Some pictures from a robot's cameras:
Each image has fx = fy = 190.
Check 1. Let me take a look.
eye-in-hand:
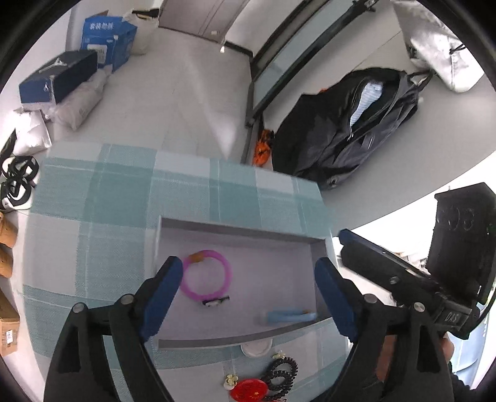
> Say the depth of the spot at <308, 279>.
Looking through the camera, the spot at <308, 279> is about 21.8 cm away.
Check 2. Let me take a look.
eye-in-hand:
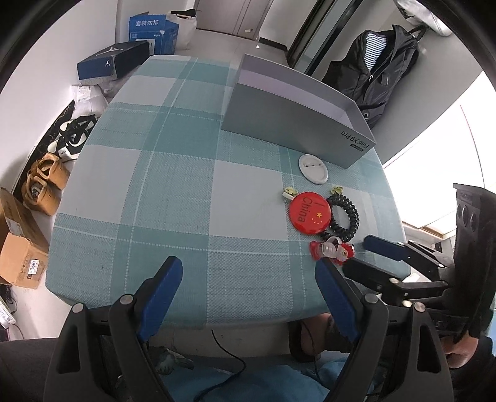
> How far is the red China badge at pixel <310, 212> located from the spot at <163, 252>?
A string stretched from the red China badge at pixel <310, 212> to the spot at <163, 252> would measure 13.3 cm.
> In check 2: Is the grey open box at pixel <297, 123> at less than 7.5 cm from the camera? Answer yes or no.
no
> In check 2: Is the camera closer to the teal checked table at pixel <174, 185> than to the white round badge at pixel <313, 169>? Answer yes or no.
yes
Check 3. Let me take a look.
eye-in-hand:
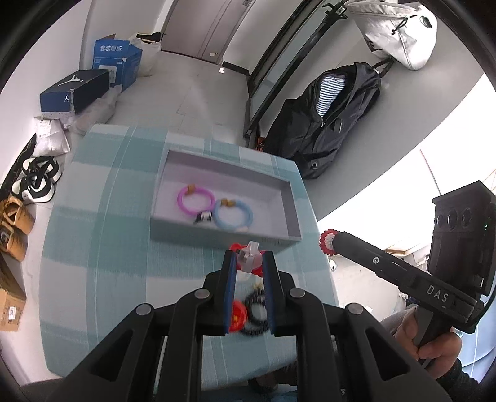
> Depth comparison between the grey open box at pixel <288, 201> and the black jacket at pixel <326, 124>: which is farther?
Of the pair the grey open box at pixel <288, 201> and the black jacket at pixel <326, 124>, the one farther out is the black jacket.
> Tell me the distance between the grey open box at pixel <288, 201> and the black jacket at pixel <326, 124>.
The direct distance between the grey open box at pixel <288, 201> and the black jacket at pixel <326, 124> works out to 31.8 cm.
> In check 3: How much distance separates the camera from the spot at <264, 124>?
The estimated depth of the spot at <264, 124> from the camera is 102.2 cm.
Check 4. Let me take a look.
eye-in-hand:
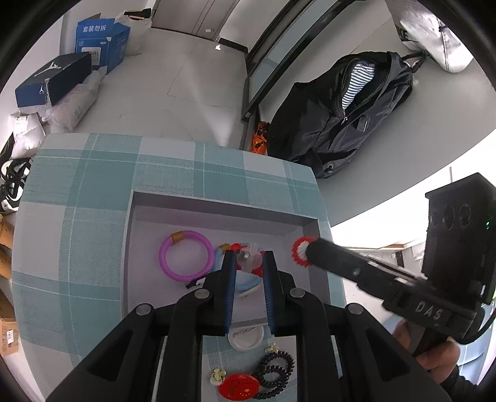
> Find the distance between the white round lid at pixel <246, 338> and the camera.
Looking through the camera, the white round lid at pixel <246, 338> is about 16.9 cm away.
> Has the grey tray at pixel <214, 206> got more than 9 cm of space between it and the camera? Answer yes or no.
yes
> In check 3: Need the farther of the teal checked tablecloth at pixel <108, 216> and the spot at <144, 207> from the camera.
Depth comparison of the teal checked tablecloth at pixel <108, 216> and the spot at <144, 207>: the farther is the spot at <144, 207>.
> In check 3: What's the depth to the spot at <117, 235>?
The spot at <117, 235> sits 18.8 cm from the camera.
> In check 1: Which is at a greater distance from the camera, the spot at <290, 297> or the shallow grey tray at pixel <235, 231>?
Comparing how far the spot at <290, 297> and the shallow grey tray at pixel <235, 231> are from the camera, the farther is the spot at <290, 297>.
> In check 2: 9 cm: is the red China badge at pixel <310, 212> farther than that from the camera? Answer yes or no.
yes
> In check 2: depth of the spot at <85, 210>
The camera sees the spot at <85, 210> at a depth of 11.6 cm.
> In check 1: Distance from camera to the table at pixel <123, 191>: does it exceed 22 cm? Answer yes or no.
no
